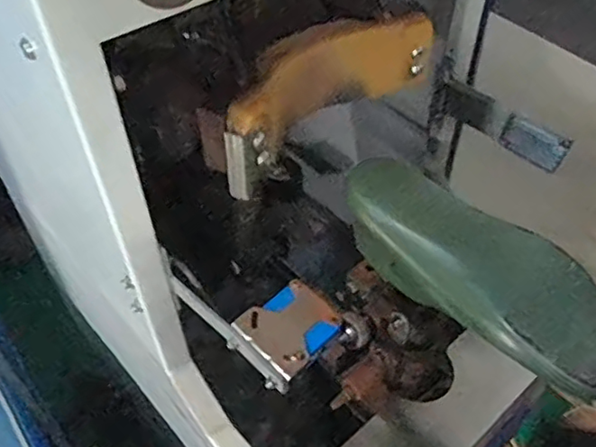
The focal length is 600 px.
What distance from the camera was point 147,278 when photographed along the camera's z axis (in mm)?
434

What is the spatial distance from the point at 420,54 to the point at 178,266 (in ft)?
0.832

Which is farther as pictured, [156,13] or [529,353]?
[529,353]

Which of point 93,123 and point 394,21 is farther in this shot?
point 394,21

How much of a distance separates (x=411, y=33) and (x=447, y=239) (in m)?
0.166

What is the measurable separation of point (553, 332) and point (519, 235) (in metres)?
0.074

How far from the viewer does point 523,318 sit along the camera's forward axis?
1.248ft

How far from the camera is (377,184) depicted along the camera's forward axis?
46.0 cm

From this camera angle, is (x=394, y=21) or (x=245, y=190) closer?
(x=245, y=190)

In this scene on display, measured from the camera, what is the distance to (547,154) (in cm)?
54.5

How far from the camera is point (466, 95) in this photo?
575 mm

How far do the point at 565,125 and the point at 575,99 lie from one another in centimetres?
5.3

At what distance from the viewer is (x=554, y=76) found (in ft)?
3.285

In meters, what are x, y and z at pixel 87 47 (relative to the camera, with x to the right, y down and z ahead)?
(-0.103, -0.086, 0.297)

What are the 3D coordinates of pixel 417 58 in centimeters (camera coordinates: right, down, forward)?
(9.8, -13.6, 48.8)

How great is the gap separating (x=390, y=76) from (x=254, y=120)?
0.149 meters

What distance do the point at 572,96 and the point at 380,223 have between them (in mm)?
719

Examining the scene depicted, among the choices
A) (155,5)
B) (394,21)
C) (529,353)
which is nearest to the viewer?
(155,5)

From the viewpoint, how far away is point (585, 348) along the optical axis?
1.237ft

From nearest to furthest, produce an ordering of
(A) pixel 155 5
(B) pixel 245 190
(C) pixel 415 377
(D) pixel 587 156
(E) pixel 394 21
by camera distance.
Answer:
1. (A) pixel 155 5
2. (B) pixel 245 190
3. (E) pixel 394 21
4. (C) pixel 415 377
5. (D) pixel 587 156

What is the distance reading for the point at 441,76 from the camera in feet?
1.902

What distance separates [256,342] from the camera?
16.19 inches

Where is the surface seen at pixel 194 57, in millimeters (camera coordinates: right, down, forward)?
(-78, -126, 457)
